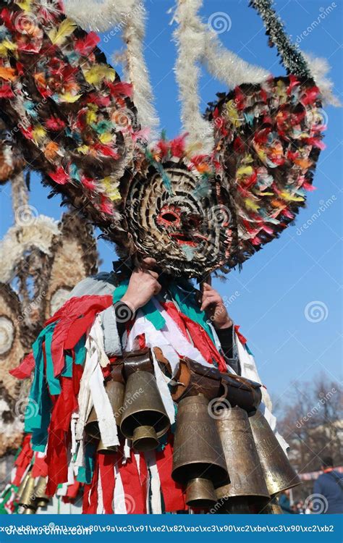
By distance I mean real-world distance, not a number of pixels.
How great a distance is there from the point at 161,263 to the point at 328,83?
1620 millimetres

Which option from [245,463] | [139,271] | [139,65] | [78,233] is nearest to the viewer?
[245,463]

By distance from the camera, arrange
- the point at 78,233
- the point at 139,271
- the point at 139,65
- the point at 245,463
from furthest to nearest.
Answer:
the point at 78,233, the point at 139,65, the point at 139,271, the point at 245,463

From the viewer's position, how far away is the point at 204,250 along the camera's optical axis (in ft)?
11.9

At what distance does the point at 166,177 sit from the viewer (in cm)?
353

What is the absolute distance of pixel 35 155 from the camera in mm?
3273

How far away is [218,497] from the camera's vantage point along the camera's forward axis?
289 centimetres

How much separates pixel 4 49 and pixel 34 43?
151mm

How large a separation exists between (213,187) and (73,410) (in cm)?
149

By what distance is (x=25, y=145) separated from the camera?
327cm

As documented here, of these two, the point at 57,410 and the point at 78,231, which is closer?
the point at 57,410

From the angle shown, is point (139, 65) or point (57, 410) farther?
point (139, 65)

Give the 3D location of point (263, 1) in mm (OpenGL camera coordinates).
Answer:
(629, 1843, -4281)

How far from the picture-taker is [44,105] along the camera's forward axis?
10.7ft

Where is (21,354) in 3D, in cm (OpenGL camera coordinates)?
(-149, -82, -624)

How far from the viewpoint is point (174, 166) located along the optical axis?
3.58 m

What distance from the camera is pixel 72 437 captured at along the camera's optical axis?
3.13 meters

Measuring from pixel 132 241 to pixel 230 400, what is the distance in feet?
3.21

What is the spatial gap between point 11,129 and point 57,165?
30cm

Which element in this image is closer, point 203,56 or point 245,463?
point 245,463

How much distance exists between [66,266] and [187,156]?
9.48 feet

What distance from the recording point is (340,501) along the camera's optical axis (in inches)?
203

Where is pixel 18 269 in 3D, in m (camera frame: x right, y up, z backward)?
(-1.62, 0.02, -6.66)
